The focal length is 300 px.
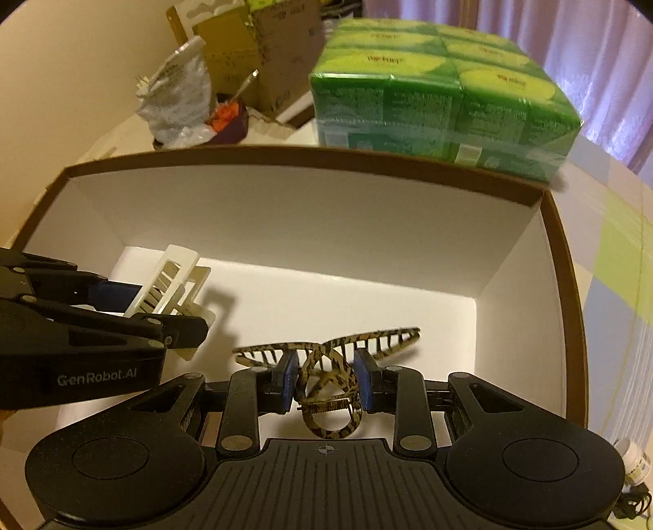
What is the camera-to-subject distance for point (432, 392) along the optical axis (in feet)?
0.280

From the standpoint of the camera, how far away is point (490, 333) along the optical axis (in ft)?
0.557

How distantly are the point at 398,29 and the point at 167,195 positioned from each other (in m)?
0.338

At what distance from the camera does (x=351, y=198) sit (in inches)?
6.15

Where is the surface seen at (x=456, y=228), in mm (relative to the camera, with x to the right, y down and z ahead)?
(72, -29, 155)

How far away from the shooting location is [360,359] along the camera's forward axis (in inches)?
4.63

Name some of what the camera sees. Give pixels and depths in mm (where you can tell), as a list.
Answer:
- leopard clip (327,367): 134 mm
- cream clip (172,281)
- small white bottle (633,461)

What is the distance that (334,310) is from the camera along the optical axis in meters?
0.216

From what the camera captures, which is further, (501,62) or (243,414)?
(501,62)

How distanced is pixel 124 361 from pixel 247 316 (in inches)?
5.24

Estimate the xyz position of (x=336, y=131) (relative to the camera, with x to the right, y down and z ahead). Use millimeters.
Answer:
(11, -142, 263)

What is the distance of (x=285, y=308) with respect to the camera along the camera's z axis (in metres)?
0.220

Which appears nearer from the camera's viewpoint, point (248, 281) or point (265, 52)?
point (248, 281)

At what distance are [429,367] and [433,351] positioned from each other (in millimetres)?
12

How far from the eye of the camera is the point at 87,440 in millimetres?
45

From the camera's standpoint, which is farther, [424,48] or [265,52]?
[265,52]

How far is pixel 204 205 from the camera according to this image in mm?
186

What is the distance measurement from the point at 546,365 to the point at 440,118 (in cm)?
21.9
